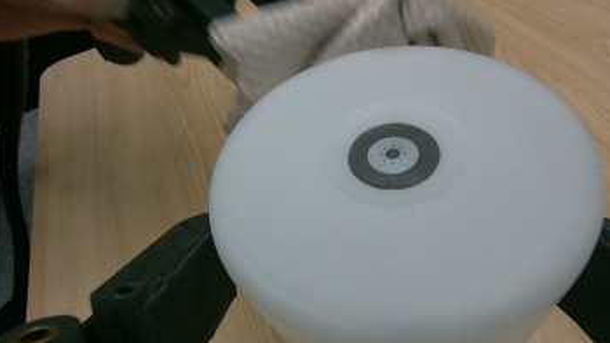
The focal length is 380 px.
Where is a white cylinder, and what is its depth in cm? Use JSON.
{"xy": [406, 209], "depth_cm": 6.2}
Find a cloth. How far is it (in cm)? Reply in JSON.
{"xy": [307, 30], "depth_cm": 11.7}
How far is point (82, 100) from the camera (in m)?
0.34
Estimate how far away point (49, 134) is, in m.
0.32
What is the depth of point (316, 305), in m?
0.06
